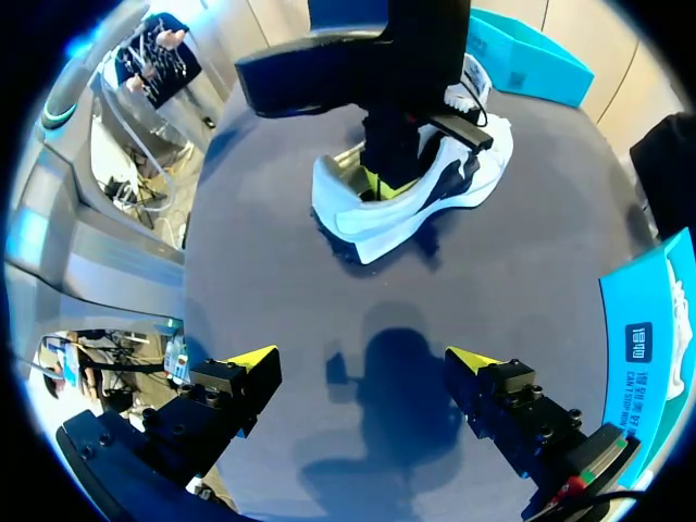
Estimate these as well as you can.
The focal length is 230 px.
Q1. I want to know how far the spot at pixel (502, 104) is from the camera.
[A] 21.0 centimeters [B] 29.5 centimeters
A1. B

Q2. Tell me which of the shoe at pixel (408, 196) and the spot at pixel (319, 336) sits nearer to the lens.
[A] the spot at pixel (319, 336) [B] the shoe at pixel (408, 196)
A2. B

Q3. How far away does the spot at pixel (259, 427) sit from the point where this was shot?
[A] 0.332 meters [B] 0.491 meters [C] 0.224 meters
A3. C

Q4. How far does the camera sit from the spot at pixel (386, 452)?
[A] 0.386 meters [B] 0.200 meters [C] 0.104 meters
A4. B

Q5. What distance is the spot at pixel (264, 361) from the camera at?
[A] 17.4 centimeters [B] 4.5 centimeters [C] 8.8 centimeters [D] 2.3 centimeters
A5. C

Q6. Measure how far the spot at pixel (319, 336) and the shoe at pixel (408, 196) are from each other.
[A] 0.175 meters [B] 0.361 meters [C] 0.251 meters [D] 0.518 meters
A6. A

